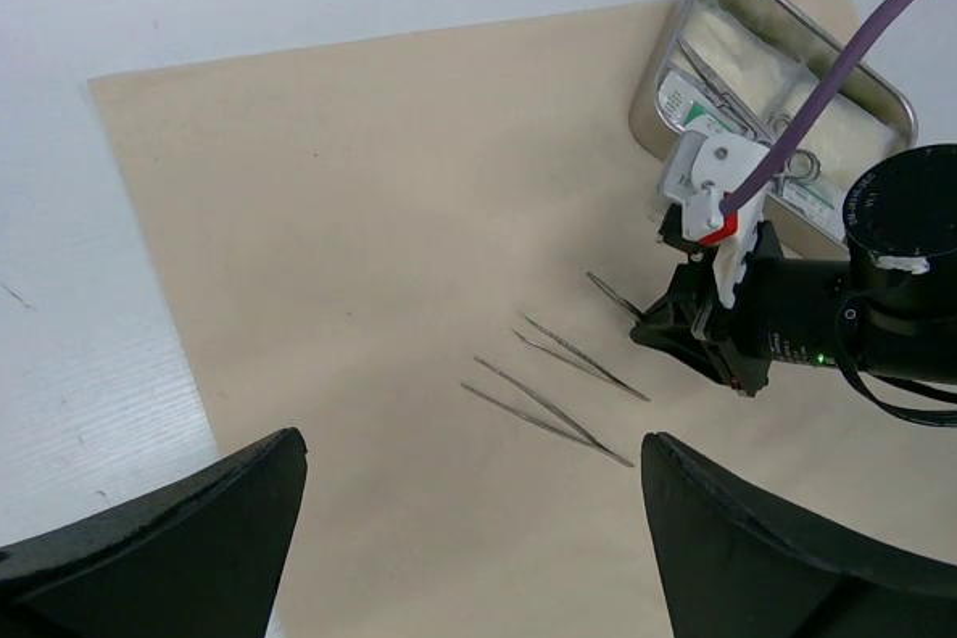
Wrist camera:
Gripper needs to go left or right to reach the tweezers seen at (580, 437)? right
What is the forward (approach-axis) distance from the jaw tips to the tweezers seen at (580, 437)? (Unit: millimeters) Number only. 165
